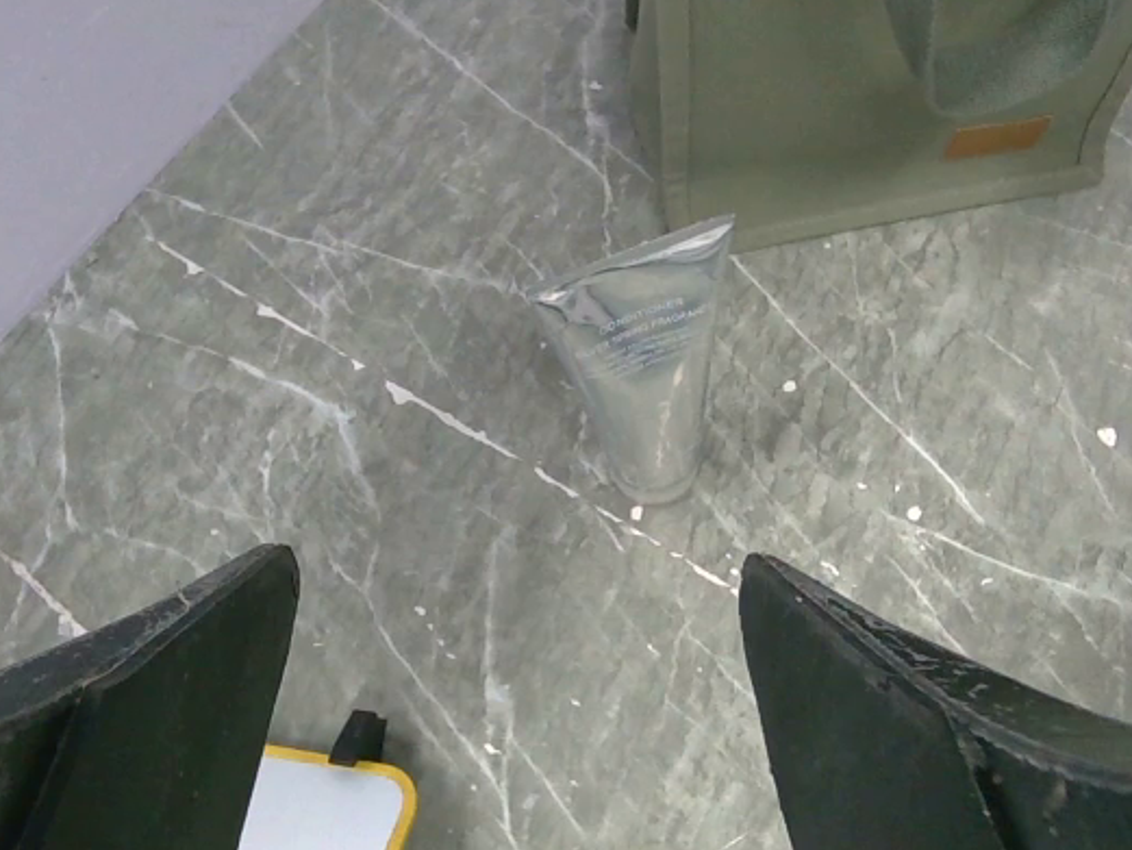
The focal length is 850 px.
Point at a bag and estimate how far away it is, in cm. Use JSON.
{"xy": [833, 83], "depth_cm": 41.5}
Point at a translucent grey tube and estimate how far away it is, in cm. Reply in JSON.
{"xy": [629, 322], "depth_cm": 31.4}
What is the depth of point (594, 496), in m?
0.471
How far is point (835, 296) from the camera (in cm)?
49.2
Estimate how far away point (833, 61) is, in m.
0.401
